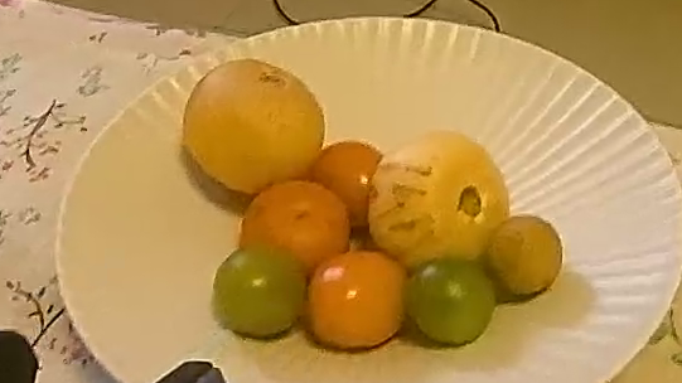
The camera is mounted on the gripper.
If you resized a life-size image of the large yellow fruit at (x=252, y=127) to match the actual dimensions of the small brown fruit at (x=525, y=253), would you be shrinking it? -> Yes
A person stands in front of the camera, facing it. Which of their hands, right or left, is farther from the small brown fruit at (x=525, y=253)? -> Right
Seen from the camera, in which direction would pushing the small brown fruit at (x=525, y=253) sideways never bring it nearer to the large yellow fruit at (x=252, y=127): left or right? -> Right
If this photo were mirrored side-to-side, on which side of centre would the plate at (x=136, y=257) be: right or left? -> Right
